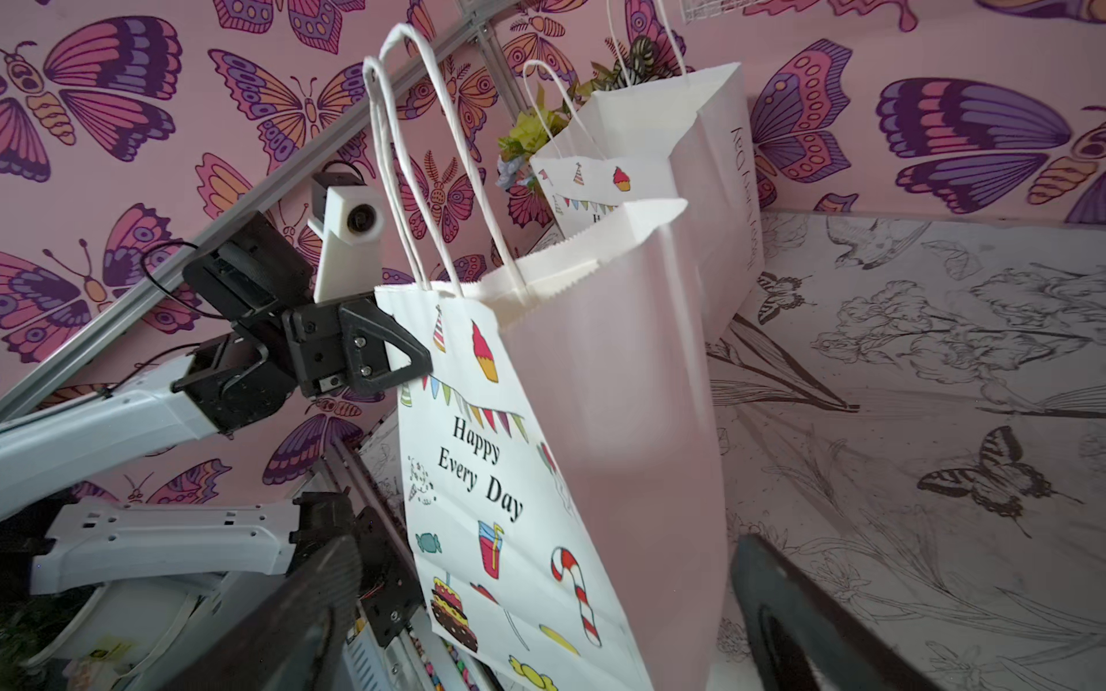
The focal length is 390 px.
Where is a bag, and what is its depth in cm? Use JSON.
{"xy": [628, 131], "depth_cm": 52.5}
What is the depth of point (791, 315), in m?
0.504
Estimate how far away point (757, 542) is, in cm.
8.8
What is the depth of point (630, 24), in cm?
59.5
